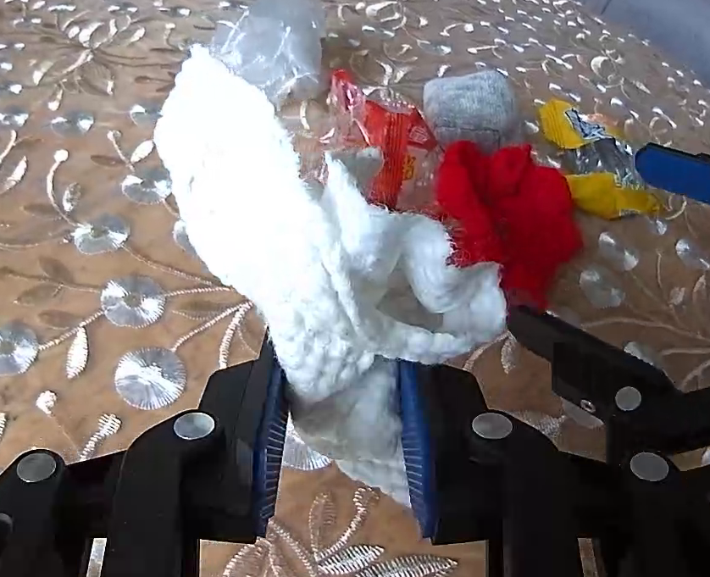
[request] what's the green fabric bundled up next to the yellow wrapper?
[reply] it's red, not green
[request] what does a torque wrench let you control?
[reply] how tightly a fastener is turned
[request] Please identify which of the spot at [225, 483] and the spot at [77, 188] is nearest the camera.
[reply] the spot at [225, 483]
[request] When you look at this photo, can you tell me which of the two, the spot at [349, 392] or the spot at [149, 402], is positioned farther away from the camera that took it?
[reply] the spot at [149, 402]
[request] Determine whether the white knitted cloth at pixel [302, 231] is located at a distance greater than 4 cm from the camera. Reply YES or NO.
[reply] YES
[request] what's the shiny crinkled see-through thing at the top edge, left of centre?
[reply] clear plastic bag or wrap
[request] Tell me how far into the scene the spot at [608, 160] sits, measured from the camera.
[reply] 24.3 cm
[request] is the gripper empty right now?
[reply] No, it's holding a white cloth.
